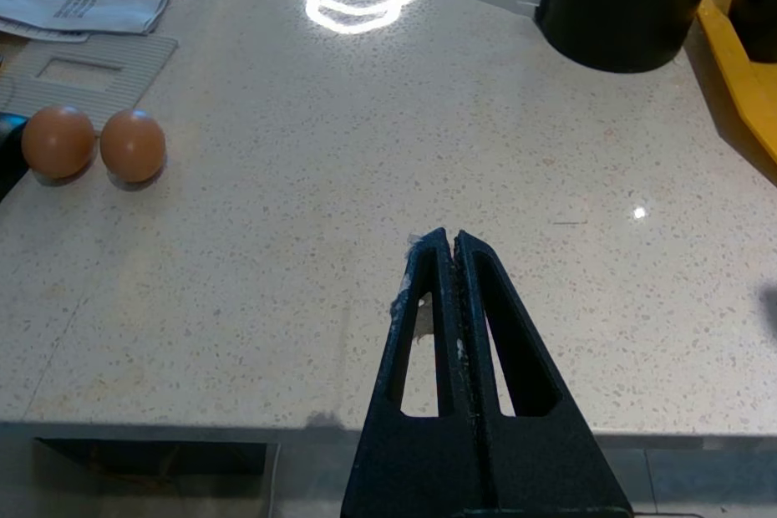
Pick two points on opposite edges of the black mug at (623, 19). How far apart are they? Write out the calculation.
Actual size ≈ 13.5 cm
Endpoints: (535, 19), (692, 19)
Size in the image = 692 - 535 = 157 px
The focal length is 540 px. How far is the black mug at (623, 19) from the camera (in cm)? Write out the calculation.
Depth = focal length * actual size / size in the image = 540 * 13.5 / 157 = 46.4 cm
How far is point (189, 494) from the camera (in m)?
1.110
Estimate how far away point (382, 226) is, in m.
0.392
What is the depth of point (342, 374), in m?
0.333
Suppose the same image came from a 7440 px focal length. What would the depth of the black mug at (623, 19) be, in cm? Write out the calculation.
Depth = focal length * actual size / size in the image = 7440 * 13.5 / 157 = 639.7 cm
